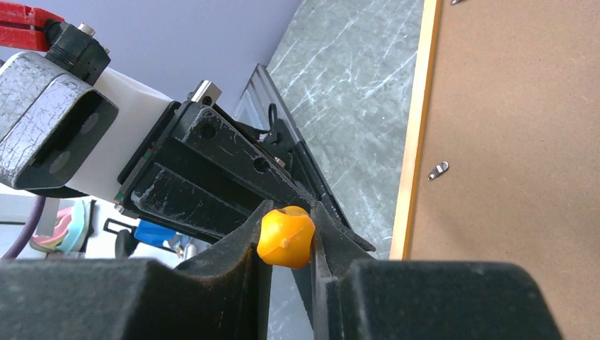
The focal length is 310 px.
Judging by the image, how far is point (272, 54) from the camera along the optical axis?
2.192 feet

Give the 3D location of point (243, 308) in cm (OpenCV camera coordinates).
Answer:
(-1.6, 3.5, 7.7)

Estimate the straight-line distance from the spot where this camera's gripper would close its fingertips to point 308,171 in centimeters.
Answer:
30.8

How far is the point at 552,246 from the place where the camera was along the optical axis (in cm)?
20.7

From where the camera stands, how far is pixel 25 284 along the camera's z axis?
0.03 metres

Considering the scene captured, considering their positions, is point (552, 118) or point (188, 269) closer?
point (188, 269)

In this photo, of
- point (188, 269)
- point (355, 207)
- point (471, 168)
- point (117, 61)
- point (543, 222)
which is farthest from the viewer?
point (117, 61)

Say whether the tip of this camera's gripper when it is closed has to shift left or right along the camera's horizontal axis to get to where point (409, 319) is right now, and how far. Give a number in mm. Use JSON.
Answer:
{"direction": "right", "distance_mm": 16}

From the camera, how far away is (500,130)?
246 mm

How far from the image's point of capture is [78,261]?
3.4 cm

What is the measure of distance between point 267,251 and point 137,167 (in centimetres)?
9.1

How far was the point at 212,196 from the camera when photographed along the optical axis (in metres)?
0.15

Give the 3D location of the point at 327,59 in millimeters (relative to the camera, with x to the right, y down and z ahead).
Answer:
(35, -169, 477)

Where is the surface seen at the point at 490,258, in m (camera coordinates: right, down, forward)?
(0.143, 0.070, 0.236)

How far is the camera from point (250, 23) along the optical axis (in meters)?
0.61

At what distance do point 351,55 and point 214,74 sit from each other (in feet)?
1.14

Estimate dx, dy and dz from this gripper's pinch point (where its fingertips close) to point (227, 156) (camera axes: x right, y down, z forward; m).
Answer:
(-0.033, -0.025, 0.004)

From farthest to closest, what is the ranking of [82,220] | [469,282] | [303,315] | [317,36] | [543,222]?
[82,220] > [317,36] > [303,315] > [543,222] > [469,282]

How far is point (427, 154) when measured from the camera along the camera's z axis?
296 mm

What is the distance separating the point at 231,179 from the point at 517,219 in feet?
0.69

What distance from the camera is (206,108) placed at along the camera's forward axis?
0.14 meters

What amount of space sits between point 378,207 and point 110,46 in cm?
55.5

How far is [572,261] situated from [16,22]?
0.30 m

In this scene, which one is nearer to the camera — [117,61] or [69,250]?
[117,61]

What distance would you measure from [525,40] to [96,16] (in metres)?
0.62

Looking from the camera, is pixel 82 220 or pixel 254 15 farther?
pixel 82 220

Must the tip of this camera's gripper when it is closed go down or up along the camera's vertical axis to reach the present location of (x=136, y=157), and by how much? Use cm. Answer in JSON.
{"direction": "up", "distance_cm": 2.4}
